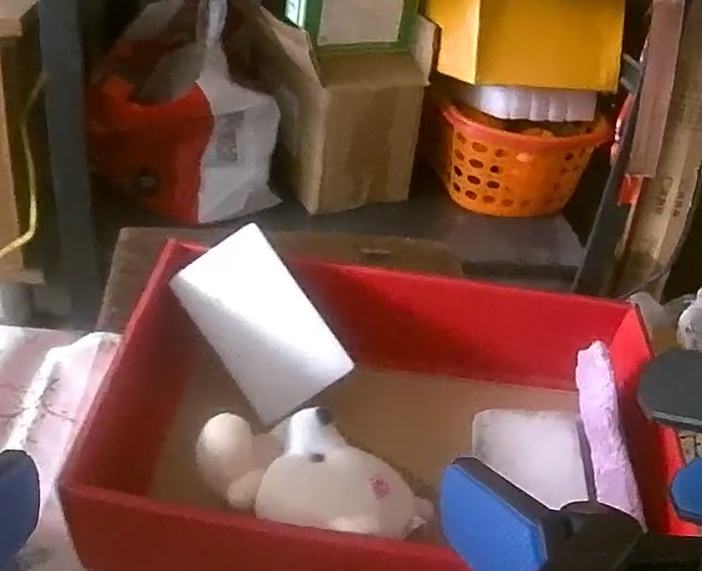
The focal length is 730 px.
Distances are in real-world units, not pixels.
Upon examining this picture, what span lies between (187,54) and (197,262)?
15.84 inches

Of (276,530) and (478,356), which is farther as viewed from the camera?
(478,356)

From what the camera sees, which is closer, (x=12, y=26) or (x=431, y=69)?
(x=12, y=26)

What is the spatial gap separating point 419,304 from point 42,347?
0.226 metres

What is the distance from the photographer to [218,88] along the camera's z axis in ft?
2.182

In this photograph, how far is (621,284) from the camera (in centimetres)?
80.5

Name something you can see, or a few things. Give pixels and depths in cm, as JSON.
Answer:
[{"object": "red box", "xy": [247, 549], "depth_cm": 27.7}, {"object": "teddy", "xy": [325, 481], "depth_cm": 30.2}]

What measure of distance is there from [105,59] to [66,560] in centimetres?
50.7

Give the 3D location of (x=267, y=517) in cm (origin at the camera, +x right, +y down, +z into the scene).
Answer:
(-3.4, 9.7, 29.6)

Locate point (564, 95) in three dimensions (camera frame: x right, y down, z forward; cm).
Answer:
(24.5, -21.2, 78.9)

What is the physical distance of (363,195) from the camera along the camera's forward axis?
0.814 meters

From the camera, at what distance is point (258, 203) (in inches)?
30.97

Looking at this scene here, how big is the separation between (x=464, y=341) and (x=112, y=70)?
1.434 feet

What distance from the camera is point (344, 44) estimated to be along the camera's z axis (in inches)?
28.82

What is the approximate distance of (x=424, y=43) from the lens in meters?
0.749

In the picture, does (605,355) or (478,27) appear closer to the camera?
(605,355)

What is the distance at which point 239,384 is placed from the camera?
1.266ft

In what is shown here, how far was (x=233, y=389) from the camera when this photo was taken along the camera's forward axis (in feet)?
1.362
